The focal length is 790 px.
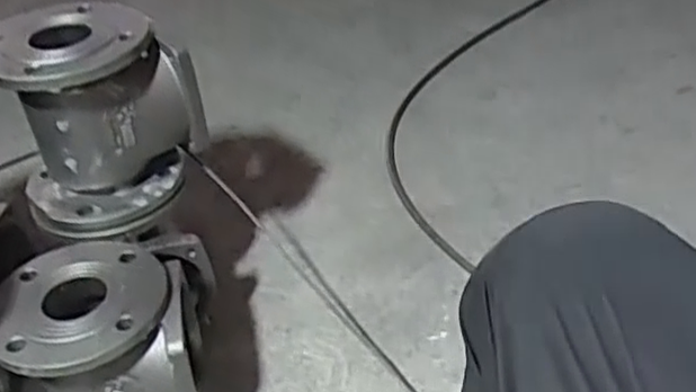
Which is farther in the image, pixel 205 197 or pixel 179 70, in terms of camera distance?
pixel 205 197

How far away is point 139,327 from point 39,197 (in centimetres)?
23.0

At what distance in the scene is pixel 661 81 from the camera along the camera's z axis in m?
1.190

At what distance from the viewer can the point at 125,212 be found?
882 mm

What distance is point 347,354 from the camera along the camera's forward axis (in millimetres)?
946

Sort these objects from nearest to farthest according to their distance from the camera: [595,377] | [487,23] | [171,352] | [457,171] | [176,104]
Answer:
[595,377] → [171,352] → [176,104] → [457,171] → [487,23]

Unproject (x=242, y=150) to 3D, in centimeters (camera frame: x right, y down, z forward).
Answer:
(-15.6, -6.8, 121.1)

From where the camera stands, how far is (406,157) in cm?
119.7

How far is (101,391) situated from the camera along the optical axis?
82.0 centimetres

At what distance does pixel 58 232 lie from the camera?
89.1cm

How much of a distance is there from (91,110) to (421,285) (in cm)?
45.1

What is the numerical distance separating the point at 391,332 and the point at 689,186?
20.76 inches

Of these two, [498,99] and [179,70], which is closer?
[179,70]

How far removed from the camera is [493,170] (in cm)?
107.1

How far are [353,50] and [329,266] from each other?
0.460 meters

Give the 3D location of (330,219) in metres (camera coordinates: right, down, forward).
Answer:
(-0.023, 0.032, 1.110)

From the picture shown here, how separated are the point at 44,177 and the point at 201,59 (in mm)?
668

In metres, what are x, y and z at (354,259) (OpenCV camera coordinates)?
(0.009, 0.084, 1.054)

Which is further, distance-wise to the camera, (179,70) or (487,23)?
(487,23)

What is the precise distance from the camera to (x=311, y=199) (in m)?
1.134

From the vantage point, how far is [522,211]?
1081 mm

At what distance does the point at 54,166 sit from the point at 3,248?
0.139 m

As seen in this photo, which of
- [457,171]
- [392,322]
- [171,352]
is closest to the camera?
[171,352]
